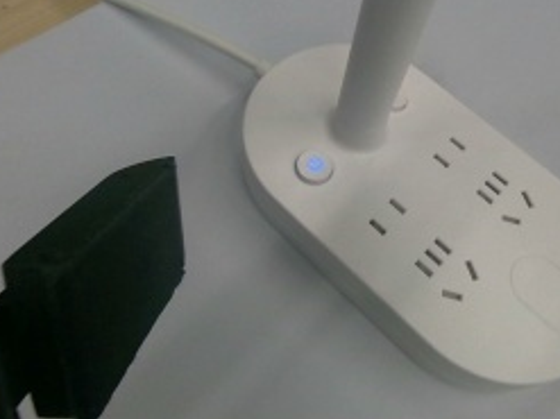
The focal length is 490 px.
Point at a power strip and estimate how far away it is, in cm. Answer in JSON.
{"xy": [436, 223], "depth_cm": 20.3}
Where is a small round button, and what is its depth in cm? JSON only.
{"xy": [311, 166], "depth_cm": 20.6}
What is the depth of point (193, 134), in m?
0.24
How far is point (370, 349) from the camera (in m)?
0.20
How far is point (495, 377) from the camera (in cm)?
17.6
